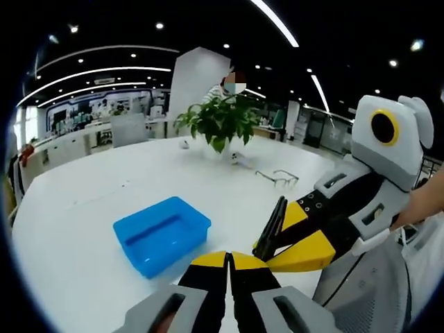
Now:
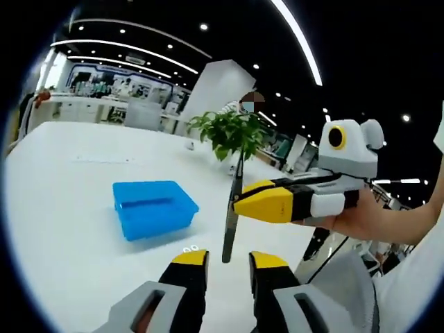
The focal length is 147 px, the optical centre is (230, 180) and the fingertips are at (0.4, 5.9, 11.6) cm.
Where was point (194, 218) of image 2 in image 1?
[209, 233]
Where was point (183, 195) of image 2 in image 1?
[190, 209]
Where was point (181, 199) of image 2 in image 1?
[189, 214]
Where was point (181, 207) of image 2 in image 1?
[191, 223]
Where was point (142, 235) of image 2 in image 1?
[160, 269]
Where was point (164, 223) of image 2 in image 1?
[178, 250]
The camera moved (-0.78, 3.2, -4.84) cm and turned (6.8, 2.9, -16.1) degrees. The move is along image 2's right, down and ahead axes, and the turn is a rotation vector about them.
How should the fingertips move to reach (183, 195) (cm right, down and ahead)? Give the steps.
In image 1: (190, 209)
Lens distortion: small
With the camera's turn undone = (190, 209) rotated by (-6.8, -2.9, 16.1) degrees = (171, 214)
Disparity in y = 214 − 195 = 19 px
Pixels from centre = 214 − 180 = 34 px
Depth = (focal length × move down − pixels from centre × move ahead) / disparity = (147 × 3.2 − 34 × (-4.84)) / 19 = (470.4 − (-164.56)) / 19 = 634.96 / 19 = 33.4 cm
Right of the camera ≈ -11.1 cm
Down from the camera ≈ 3.6 cm
Offset = (right, down, depth) − fingertips = (-11.1, 3.6, 33.4) − (0.4, 5.9, 11.6) = (-11.5, -2.3, 21.8) cm
Would the fingertips close on that exact spot? no
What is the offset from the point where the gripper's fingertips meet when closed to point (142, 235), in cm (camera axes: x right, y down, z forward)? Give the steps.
In image 1: (160, 269)
Lens distortion: too large to triangulate
Depth by eye ≈ 21.9 cm
Right of the camera ≈ -16.0 cm
Down from the camera ≈ 10.1 cm
Offset = (right, down, depth) − fingertips = (-16.0, 10.1, 21.9) − (0.4, 5.9, 11.6) = (-16.4, 4.2, 10.3) cm
Would the fingertips close on that exact spot? no
